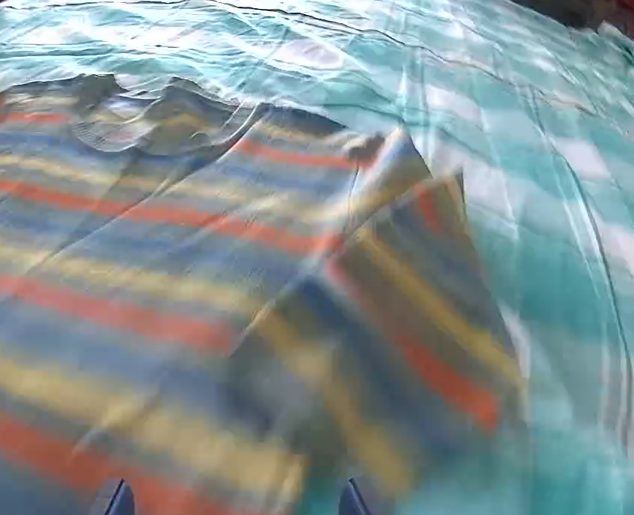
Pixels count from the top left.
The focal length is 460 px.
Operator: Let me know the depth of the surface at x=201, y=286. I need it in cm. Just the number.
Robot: 23.9
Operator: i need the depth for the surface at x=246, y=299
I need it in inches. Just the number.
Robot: 9.4
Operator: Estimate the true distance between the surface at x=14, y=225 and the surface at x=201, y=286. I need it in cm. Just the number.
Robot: 13.8
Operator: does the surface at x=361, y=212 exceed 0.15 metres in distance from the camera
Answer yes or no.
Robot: yes
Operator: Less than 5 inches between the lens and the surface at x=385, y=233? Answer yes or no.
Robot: no
